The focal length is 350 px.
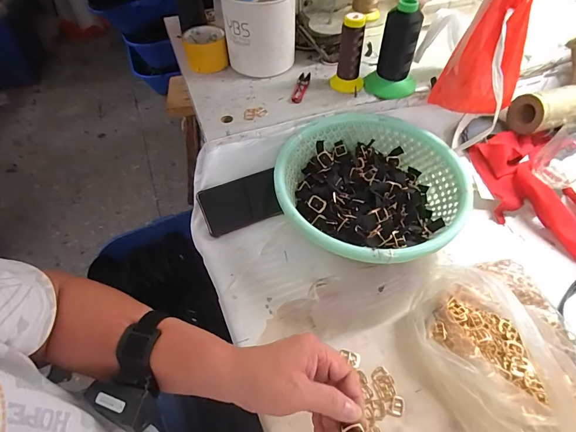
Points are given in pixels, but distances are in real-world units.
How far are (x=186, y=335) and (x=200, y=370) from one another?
0.04 metres

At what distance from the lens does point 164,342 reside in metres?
0.33

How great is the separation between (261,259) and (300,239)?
0.07m

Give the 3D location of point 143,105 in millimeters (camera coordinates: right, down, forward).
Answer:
(-884, -676, 2126)

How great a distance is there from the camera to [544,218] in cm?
54.2

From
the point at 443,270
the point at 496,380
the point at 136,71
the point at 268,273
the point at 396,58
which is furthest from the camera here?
the point at 136,71

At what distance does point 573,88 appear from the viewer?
2.044 ft

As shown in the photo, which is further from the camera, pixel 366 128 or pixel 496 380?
pixel 366 128

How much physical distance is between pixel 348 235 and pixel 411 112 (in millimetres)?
308

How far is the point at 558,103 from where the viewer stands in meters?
0.60

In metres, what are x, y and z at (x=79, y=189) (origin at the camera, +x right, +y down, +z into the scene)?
(-1.049, -0.131, 1.748)

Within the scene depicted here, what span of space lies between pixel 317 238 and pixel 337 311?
0.11 m

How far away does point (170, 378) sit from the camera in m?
0.33

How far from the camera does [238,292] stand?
1.584ft

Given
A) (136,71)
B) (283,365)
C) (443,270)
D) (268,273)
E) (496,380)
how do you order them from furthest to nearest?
(136,71) > (268,273) > (443,270) > (496,380) > (283,365)

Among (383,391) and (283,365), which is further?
(383,391)

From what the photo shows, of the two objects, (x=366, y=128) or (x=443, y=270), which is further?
(x=366, y=128)

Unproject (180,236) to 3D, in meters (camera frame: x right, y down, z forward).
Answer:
(-0.399, 0.077, 1.289)

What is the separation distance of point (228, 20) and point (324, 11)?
0.23 metres

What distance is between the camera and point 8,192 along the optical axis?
1690 millimetres

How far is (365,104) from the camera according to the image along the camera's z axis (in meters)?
0.60

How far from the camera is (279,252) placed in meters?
0.53

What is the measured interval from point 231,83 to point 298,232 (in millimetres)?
333
